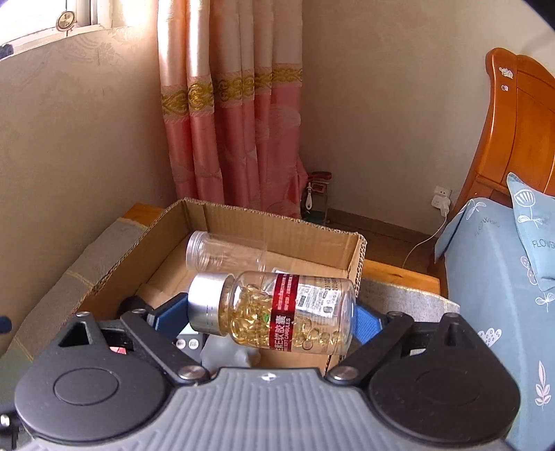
Locate the box with one point.
=> (278, 229)
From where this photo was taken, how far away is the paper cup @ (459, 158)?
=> Not in this picture.
From where the camera is, is point (99, 376) the more distant one compared to the wall socket? Answer yes or no.
=> No.
